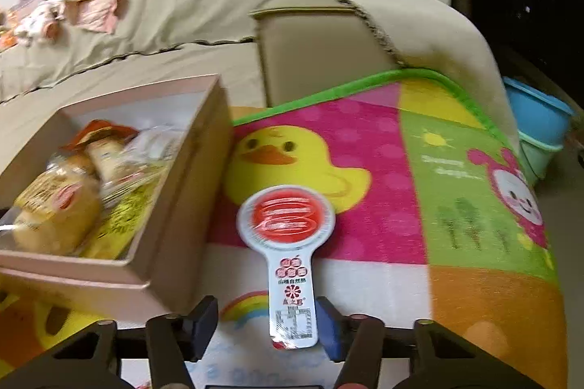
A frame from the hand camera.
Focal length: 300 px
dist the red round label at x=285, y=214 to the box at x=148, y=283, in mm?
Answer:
95 mm.
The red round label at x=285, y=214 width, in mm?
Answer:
45 mm.
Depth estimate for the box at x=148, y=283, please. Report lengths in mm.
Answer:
129 mm.
